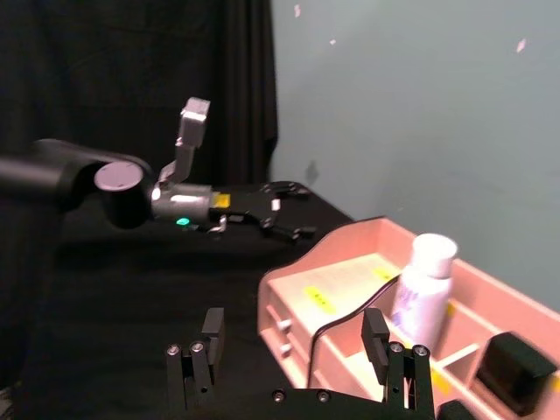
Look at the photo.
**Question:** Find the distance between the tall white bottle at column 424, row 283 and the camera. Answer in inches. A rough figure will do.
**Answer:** From the lens, the tall white bottle at column 424, row 283 is about 11 inches away.

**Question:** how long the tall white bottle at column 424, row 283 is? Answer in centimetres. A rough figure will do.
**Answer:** Based on the photo, the length of the tall white bottle at column 424, row 283 is estimated at 10 centimetres.

